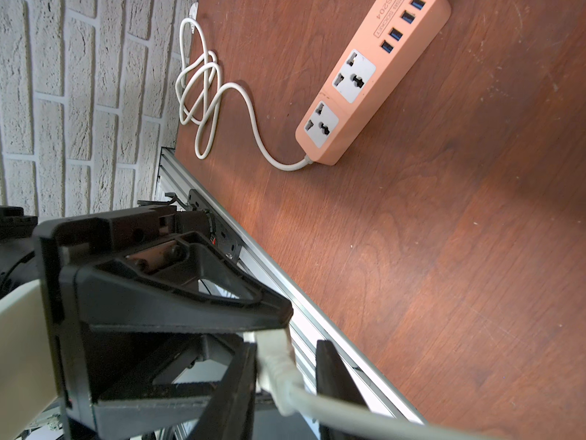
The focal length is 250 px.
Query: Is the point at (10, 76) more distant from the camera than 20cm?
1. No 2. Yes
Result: 2. Yes
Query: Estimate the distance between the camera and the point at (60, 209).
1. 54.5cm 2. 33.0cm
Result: 1. 54.5cm
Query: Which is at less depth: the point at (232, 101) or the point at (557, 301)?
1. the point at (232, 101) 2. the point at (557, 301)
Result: 2. the point at (557, 301)
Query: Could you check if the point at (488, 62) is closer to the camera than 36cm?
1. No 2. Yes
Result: 2. Yes
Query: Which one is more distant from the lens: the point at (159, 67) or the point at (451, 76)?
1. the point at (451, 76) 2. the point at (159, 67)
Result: 2. the point at (159, 67)
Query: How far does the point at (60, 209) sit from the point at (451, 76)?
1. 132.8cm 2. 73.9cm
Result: 2. 73.9cm
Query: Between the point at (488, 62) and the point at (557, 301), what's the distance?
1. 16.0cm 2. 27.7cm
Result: 1. 16.0cm
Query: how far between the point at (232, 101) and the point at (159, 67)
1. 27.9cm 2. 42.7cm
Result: 1. 27.9cm
